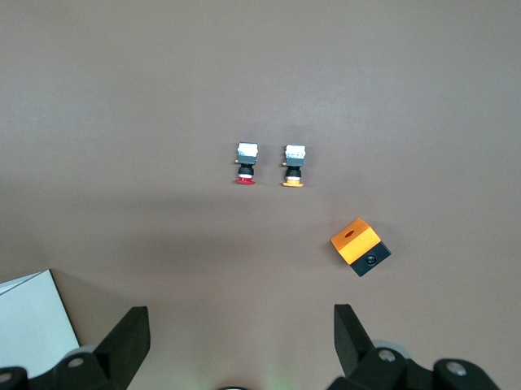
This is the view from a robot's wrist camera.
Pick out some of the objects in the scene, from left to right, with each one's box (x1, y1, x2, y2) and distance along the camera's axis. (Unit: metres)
- white box: [0, 270, 79, 378], 0.581 m
- yellow and black block: [331, 219, 391, 276], 0.552 m

